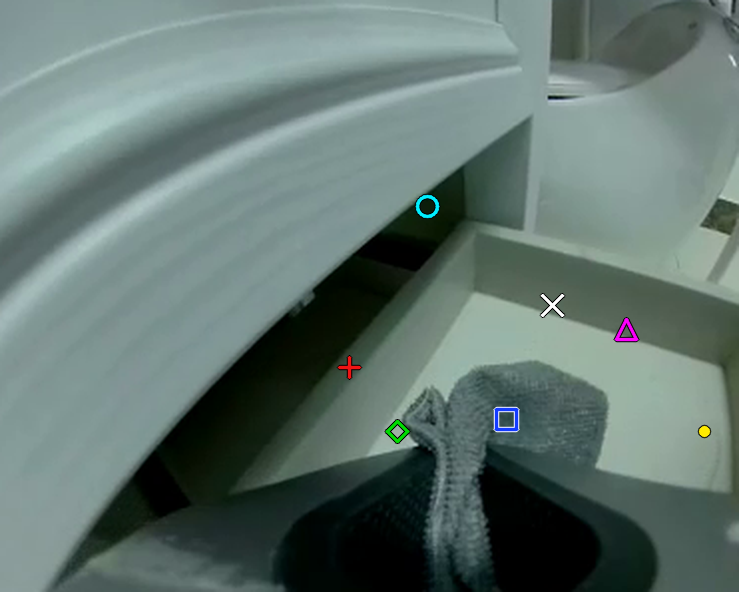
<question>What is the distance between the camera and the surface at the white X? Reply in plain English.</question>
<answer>In this image, the depth of the surface at the white X is roughly 19.5 cm.</answer>
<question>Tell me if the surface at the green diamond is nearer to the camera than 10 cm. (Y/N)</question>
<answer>N</answer>
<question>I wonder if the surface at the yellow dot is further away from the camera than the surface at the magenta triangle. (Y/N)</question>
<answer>N</answer>
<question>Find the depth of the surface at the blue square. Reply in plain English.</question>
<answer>The image puts the surface at the blue square at a depth of 10.4 cm.</answer>
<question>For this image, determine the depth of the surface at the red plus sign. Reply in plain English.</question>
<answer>From the lens, the surface at the red plus sign is about 14.4 cm away.</answer>
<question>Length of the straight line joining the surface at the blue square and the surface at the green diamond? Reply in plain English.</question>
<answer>A string stretched from the surface at the blue square to the surface at the green diamond would measure 8.2 cm.</answer>
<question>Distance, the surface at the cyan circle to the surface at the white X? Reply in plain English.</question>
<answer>distance from the surface at the cyan circle to the surface at the white X is roughly 13.4 cm</answer>
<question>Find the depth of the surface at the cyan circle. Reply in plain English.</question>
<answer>From the viewpoint of this photo, the surface at the cyan circle is 25.1 cm away.</answer>
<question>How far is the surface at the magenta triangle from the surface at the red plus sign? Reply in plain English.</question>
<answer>A string stretched from the surface at the magenta triangle to the surface at the red plus sign would measure 19.0 cm.</answer>
